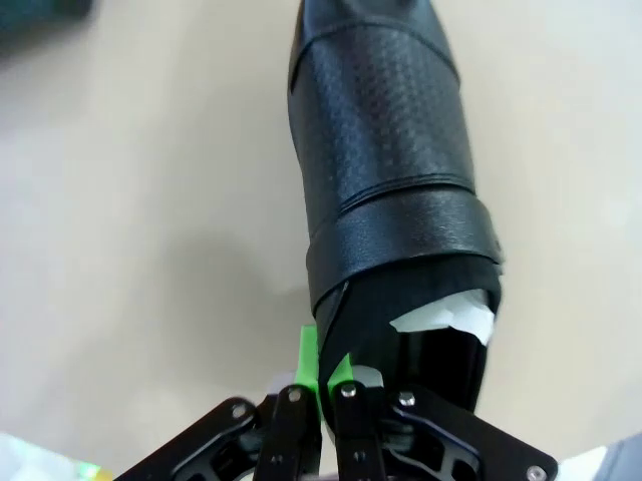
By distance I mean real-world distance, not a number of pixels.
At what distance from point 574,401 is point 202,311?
339mm

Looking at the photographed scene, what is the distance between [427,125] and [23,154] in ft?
0.98

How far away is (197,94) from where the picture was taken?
216 millimetres

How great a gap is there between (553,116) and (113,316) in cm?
36.4

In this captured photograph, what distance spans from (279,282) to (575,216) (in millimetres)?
230

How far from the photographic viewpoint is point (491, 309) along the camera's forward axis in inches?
4.72

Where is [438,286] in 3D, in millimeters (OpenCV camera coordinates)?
(35, 12, 107)

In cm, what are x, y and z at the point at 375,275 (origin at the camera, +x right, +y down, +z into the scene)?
(1.6, 0.9, 11.0)

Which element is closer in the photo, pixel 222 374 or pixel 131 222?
pixel 131 222

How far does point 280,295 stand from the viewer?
0.24 meters

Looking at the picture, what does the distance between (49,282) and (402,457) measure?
28.6cm

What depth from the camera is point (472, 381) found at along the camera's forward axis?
0.13 m

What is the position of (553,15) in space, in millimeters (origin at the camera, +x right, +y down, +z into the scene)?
(184, -184, 206)

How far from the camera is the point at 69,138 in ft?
0.71

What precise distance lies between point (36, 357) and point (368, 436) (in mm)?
323

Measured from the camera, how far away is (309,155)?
0.14 metres

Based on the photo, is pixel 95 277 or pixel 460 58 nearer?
pixel 460 58

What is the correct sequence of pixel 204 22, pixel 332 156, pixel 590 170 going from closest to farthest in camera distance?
1. pixel 332 156
2. pixel 204 22
3. pixel 590 170

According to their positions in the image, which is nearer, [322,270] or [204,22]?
[322,270]

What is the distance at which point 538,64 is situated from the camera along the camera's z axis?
0.705 feet

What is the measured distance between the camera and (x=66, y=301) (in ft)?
0.79

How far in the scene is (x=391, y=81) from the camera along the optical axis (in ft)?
0.41

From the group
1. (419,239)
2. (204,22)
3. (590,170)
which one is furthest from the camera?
(590,170)
